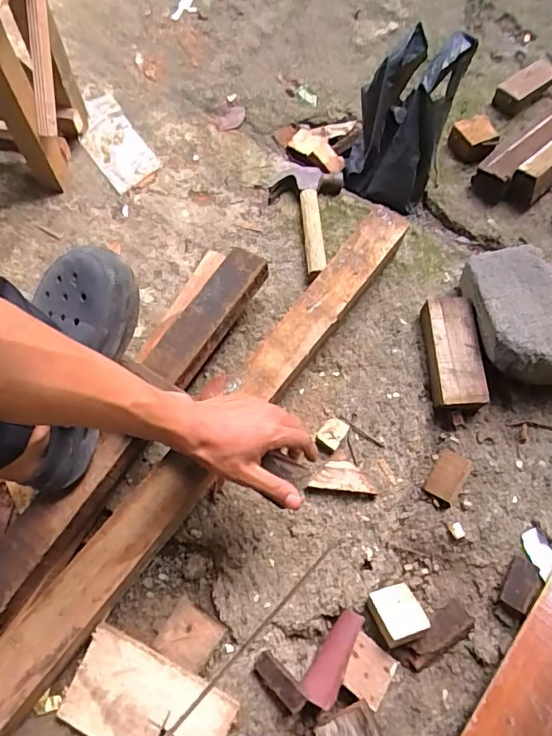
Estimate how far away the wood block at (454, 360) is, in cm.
70.6
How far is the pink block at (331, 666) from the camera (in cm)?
56.2
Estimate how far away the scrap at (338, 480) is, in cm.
64.5
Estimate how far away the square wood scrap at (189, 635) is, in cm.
57.0
